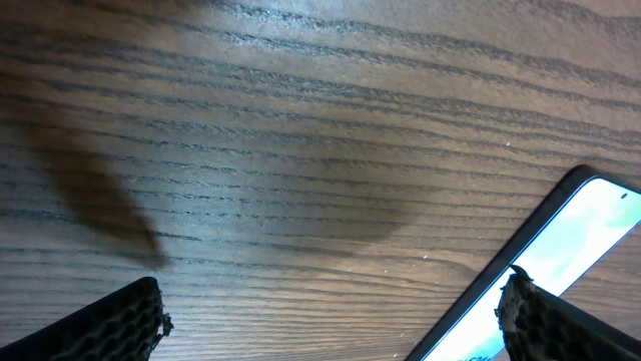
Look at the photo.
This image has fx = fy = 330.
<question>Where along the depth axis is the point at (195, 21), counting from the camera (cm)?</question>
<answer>6.9 centimetres</answer>
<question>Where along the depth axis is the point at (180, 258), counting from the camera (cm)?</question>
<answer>10.3 centimetres</answer>
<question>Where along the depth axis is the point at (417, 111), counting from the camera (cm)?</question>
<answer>10.1 centimetres</answer>
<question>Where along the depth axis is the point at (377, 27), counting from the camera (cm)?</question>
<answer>8.2 centimetres</answer>
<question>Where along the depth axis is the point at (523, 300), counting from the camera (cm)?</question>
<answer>8.8 centimetres</answer>
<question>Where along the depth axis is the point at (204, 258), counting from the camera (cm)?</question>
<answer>10.7 centimetres</answer>
